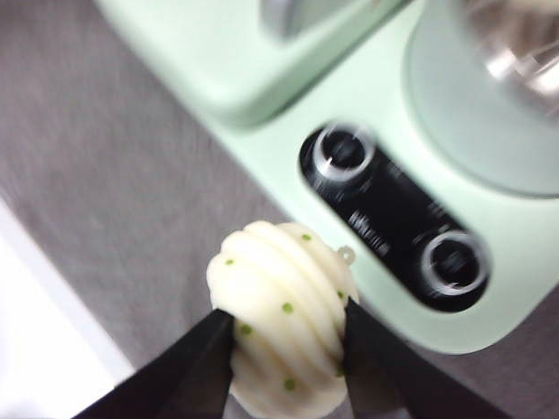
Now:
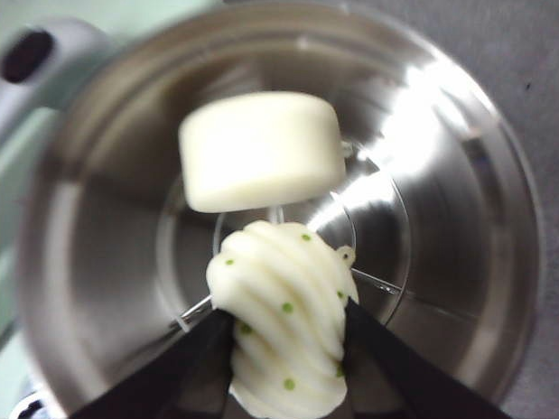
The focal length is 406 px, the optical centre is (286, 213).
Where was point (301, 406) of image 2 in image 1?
moved
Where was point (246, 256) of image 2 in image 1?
moved
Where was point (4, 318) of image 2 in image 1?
[305, 78]
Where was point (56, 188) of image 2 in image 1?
out of view
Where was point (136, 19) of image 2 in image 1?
out of view
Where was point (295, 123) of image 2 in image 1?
out of view
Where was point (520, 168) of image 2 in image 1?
out of view
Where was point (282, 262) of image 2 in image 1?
moved
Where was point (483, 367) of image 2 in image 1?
out of view
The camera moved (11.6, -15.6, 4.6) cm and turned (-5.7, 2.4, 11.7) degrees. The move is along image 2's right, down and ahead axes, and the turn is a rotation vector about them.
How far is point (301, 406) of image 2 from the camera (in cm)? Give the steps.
In image 1: it moved, so can't triangulate
Depth ≈ 10.3 cm
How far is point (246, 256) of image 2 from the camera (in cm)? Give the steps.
In image 1: it moved, so can't triangulate
Depth ≈ 11.4 cm
